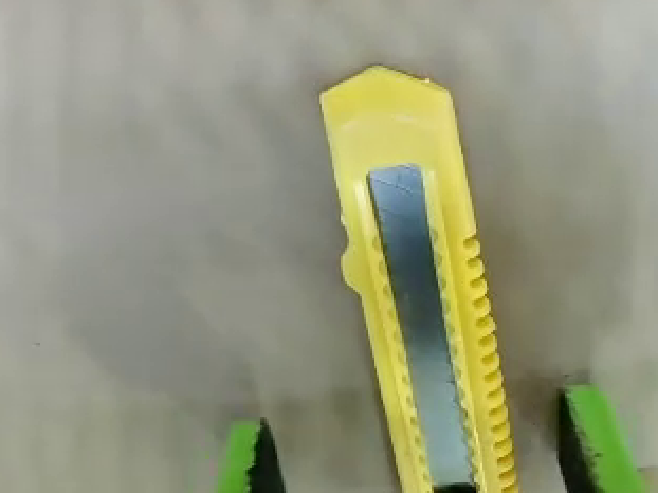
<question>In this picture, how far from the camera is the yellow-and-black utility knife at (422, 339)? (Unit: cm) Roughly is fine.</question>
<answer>Approximately 14 cm</answer>
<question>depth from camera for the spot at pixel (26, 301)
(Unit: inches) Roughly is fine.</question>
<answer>Approximately 6 in</answer>
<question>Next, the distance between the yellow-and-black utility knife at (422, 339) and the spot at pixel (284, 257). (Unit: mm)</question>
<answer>Approximately 30 mm</answer>
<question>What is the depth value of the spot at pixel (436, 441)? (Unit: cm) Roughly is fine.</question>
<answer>Approximately 15 cm</answer>
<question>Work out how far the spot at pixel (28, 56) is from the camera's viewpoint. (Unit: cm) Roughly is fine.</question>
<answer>Approximately 14 cm</answer>
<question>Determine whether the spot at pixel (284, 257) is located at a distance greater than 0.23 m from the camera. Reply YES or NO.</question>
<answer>NO</answer>
